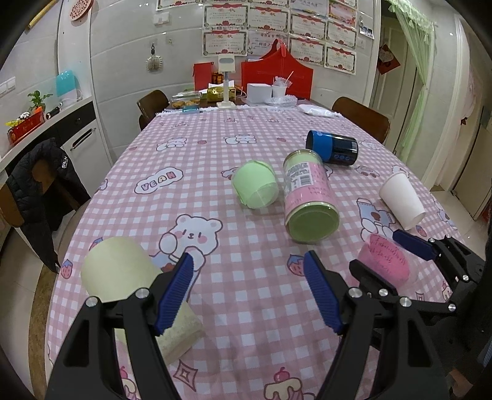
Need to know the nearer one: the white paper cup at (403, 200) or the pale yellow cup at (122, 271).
pale yellow cup
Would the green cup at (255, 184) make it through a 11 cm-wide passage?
Yes.
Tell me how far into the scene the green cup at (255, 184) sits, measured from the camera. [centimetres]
24.5
